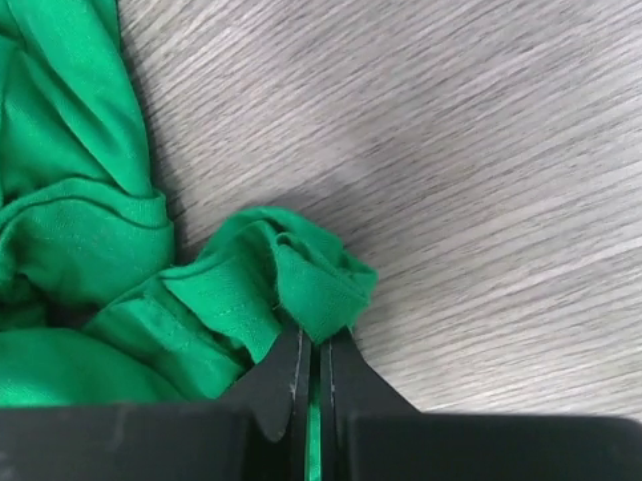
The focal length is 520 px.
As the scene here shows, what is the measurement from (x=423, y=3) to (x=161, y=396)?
0.134 metres

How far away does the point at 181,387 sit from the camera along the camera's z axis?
163mm

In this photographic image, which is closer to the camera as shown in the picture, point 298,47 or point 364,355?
point 298,47

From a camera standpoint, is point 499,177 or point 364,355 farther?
point 364,355

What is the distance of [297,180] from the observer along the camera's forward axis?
16.0 cm

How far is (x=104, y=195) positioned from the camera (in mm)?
159

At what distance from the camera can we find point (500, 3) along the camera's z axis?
12.8 centimetres

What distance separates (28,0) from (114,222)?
0.067m

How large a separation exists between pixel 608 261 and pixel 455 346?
0.049m

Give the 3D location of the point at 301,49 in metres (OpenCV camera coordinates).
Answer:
(-0.006, -0.053, 0.149)

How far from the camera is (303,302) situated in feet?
0.424

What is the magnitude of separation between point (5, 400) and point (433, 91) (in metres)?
0.142

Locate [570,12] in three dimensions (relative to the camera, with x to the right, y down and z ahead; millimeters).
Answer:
(59, -54, 124)

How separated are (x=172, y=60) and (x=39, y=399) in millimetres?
106

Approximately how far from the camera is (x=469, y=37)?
13.3cm

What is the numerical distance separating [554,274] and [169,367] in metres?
0.118

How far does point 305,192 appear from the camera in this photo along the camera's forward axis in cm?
16.1

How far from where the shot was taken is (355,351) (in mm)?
115

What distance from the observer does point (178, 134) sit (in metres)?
0.170

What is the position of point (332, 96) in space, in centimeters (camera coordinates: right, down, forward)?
(0.3, -4.0, 14.9)

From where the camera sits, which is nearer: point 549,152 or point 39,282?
point 549,152
